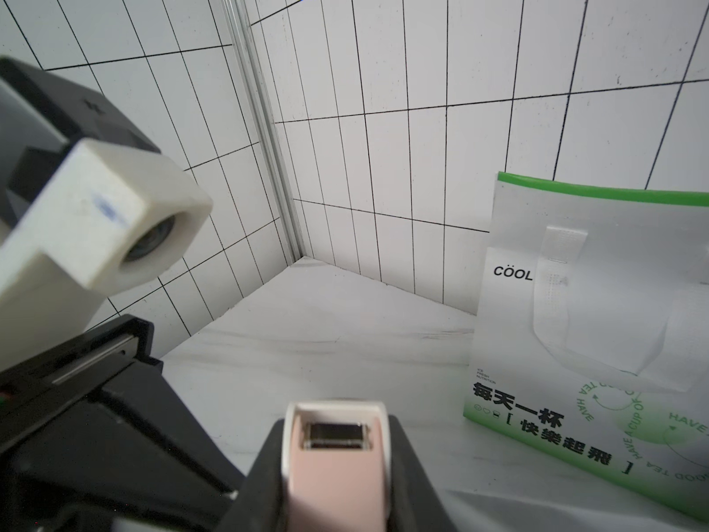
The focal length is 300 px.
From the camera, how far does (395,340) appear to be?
0.483 meters

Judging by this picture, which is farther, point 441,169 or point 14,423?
point 441,169

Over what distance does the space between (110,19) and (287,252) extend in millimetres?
509

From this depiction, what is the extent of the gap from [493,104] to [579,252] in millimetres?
211

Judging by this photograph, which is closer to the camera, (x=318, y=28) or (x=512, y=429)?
(x=512, y=429)

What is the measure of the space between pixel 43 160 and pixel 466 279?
0.510 metres

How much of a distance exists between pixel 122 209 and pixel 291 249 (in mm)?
725

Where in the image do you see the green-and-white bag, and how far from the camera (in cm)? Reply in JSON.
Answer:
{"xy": [611, 322], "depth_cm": 25.5}

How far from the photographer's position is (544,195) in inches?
9.11

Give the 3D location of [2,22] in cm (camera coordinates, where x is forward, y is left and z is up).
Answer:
(34.0, 44.2, 28.5)

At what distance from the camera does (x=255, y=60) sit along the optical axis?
0.577 metres

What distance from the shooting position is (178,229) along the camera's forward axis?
0.276ft

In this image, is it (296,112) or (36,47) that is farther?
(296,112)

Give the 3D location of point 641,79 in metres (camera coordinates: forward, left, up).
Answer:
(0.289, -0.259, 0.158)

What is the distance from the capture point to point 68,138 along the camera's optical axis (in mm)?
61

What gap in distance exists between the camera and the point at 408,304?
547 mm

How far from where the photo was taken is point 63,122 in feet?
0.201

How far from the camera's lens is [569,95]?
32.5cm
